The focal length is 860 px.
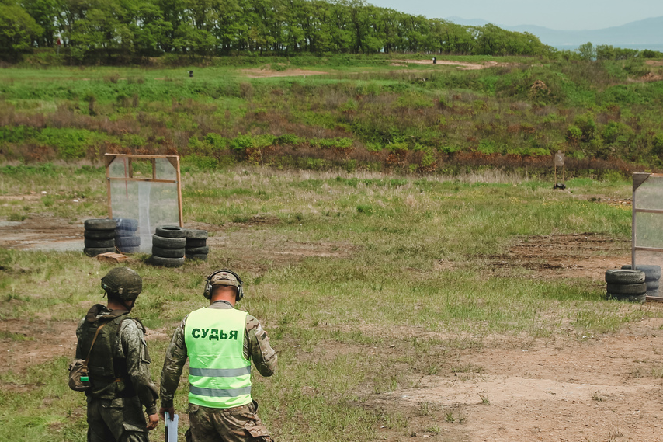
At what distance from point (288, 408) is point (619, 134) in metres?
50.3

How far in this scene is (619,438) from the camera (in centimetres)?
947

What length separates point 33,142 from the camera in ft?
160

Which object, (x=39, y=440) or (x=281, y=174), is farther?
(x=281, y=174)

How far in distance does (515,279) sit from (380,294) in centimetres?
376

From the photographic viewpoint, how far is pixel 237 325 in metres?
6.56

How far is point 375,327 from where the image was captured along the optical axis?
15.0 m

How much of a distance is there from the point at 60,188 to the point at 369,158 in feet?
59.6

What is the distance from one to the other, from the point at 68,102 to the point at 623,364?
54199 millimetres

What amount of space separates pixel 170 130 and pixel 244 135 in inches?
199

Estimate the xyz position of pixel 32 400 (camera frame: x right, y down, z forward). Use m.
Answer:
(-3.74, 2.26, 10.89)

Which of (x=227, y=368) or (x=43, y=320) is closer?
(x=227, y=368)

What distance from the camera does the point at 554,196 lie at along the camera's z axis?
3649cm

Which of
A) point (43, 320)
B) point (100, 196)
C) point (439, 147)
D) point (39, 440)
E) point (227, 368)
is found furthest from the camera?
point (439, 147)

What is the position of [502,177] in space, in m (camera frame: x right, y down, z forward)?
(8.59, -2.17, 42.86)

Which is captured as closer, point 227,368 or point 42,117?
point 227,368

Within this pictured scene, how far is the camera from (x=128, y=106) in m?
61.1

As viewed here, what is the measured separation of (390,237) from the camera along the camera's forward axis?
25.6m

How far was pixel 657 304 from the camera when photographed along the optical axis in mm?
17238

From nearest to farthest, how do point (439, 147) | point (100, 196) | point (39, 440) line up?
1. point (39, 440)
2. point (100, 196)
3. point (439, 147)

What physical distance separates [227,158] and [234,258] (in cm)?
2676

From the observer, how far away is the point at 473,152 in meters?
50.0

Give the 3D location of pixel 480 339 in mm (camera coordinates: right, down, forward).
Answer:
(2514, 1982, 14222)
